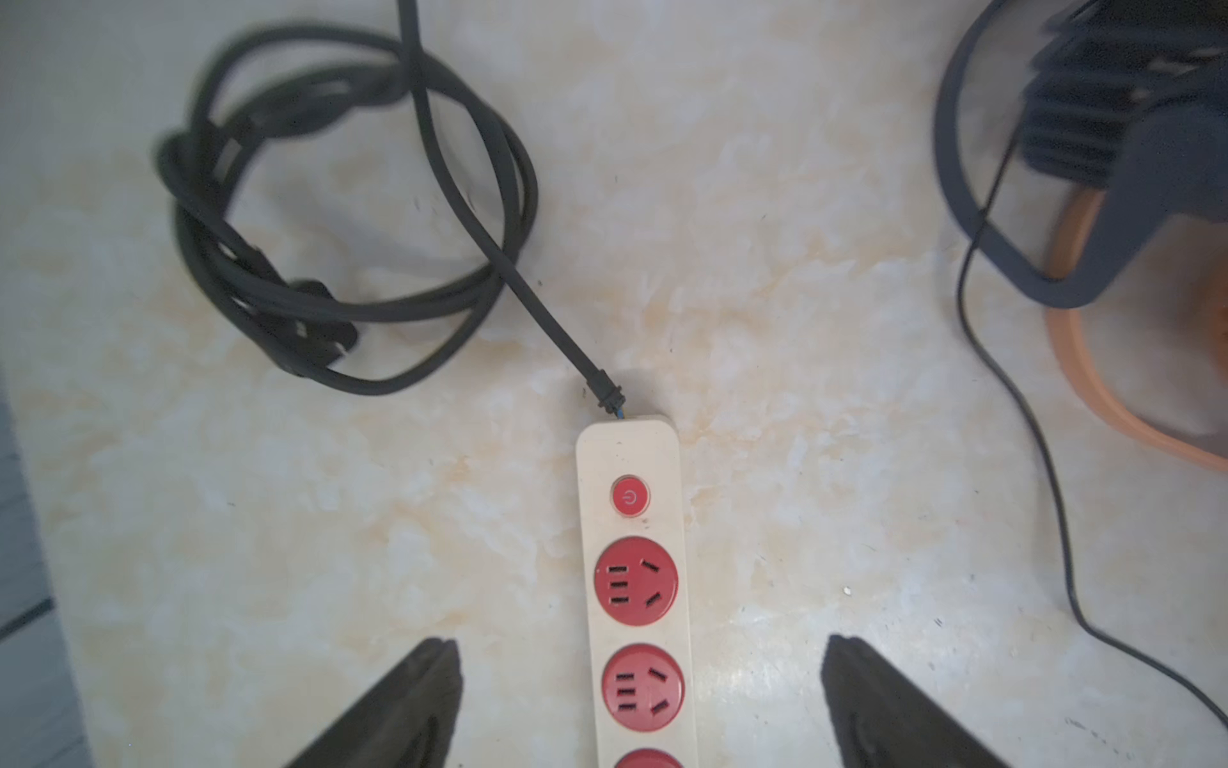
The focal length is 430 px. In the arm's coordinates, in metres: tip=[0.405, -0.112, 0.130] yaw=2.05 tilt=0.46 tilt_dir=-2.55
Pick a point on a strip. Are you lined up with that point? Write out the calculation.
Strip: at (634, 600)
Going straight down, the gripper lands at: (638, 526)
Offset right in the picture ≈ -0.002 m
Offset up in the picture ≈ -0.028 m
Picture right, in the arm's axes = (cos(yaw), sin(yaw)) = (cos(2.05), sin(2.05)) = (-0.461, 0.887)
Picture up, in the arm's axes = (-sin(yaw), cos(yaw)) = (-0.887, -0.461)
Move = offset right · picture right + offset up · picture up = -0.002 · (-0.461, 0.887) + (-0.028) · (-0.887, -0.461) = (0.026, 0.011) m
New position = tip + move = (0.405, -0.112) + (0.026, 0.011) = (0.431, -0.101) m
Distance to move = √(0.026² + 0.011²) = 0.028 m
Lined up (within 0.02 m)? 0.028 ≥ 0.02, so no
